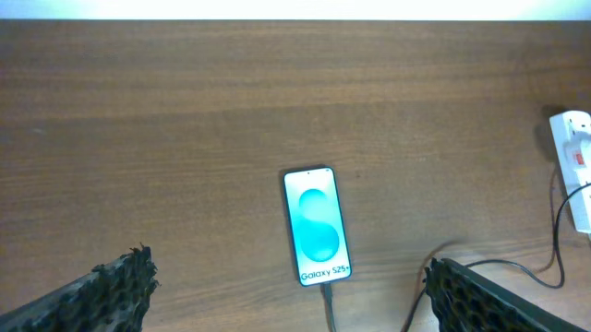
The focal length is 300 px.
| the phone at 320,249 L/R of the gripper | right |
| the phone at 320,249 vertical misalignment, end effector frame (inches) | down: 8.5 |
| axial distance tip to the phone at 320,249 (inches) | 10.0 |
